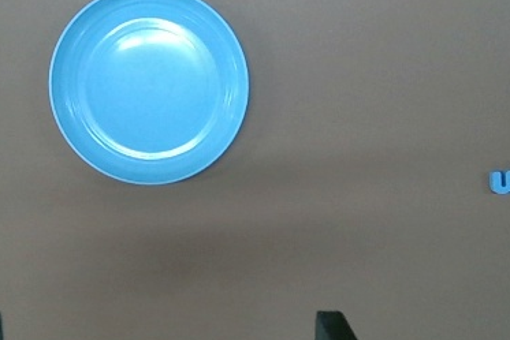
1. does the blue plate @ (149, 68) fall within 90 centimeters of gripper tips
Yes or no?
Yes
